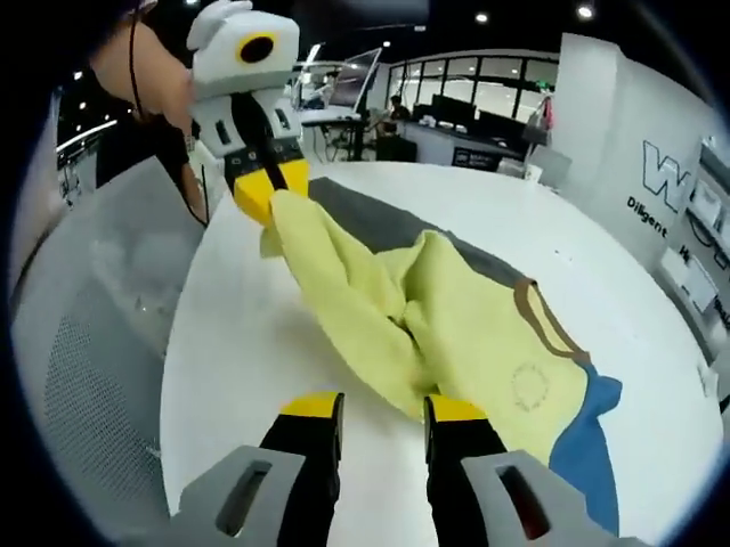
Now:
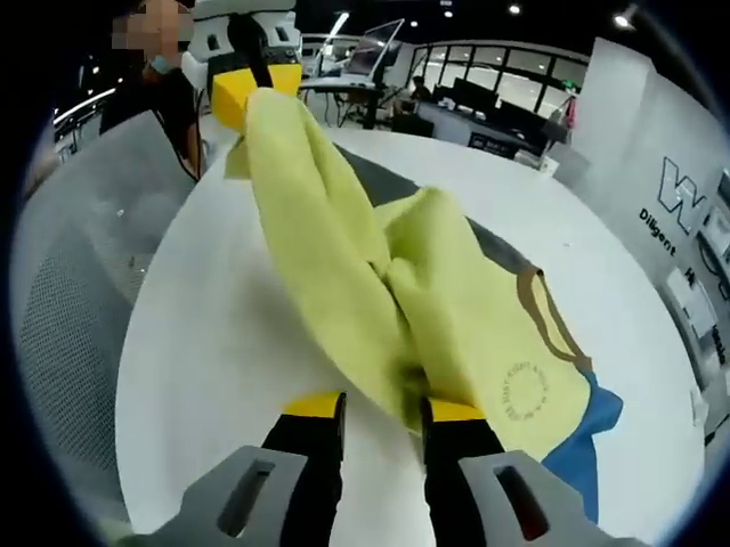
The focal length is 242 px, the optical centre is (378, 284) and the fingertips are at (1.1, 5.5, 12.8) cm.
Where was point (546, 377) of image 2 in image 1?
[547, 373]
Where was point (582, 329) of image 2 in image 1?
[577, 327]
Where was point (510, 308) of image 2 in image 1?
[509, 319]
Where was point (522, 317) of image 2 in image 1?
[521, 325]
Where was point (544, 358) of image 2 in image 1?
[544, 357]
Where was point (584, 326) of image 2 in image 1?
[581, 324]
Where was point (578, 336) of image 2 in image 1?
[575, 334]
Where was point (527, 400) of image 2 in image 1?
[532, 393]
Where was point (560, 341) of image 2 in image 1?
[558, 341]
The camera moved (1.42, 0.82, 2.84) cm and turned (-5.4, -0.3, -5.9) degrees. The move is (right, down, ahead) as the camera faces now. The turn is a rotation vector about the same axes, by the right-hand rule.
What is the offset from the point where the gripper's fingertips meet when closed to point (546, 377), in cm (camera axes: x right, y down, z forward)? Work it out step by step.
Match in image 1: (547, 373)
Lens distortion: too large to triangulate
Depth by eye: about 15.2 cm
Right of the camera: about 13.8 cm
Down from the camera: about 7.6 cm
From the fingertips = (right, down, depth) - fingertips = (13.8, 7.6, 15.2) - (1.1, 5.5, 12.8) = (12.7, 2.1, 2.4) cm
Is that point where the fingertips would close? no
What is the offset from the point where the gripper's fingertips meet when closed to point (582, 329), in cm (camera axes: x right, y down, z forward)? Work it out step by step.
Match in image 1: (577, 327)
Lens distortion: large, but it has little effect on this depth
Corrected for the turn = (577, 327) rotated by (5.4, 0.3, 5.9) degrees = (572, 324)
Parallax in x = 572 - 582 = -10 px
Pixels from centre = 572 - 378 = 194 px
Depth = (focal length * move right - pixels from centre * move ahead) / parallax = (242 * 1.42 - 194 * 2.84) / (-10) = (343.64 - 550.96) / (-10) = -207.32 / (-10) = 20.7 cm
Right of the camera: about 24.1 cm
Down from the camera: about 5.3 cm
From the fingertips = (right, down, depth) - fingertips = (24.1, 5.3, 20.7) - (1.1, 5.5, 12.8) = (23.0, -0.2, 7.9) cm
Is that point where the fingertips would close? no
